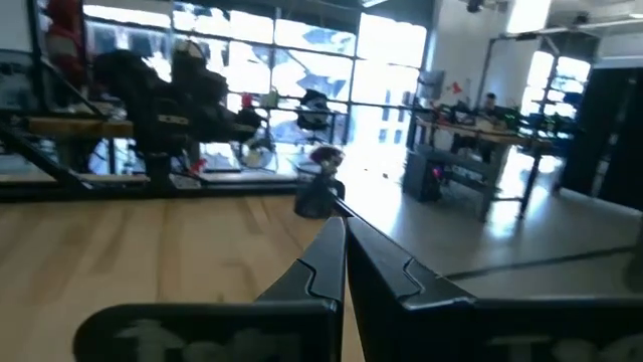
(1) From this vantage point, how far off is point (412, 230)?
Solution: Approximately 277.4 cm
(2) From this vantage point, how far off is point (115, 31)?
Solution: Approximately 374.4 cm
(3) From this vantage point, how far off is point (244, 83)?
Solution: Approximately 453.2 cm
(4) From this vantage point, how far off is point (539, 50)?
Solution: Approximately 411.5 cm
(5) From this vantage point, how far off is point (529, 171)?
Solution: Approximately 329.9 cm
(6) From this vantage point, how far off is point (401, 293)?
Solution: Approximately 6.1 cm
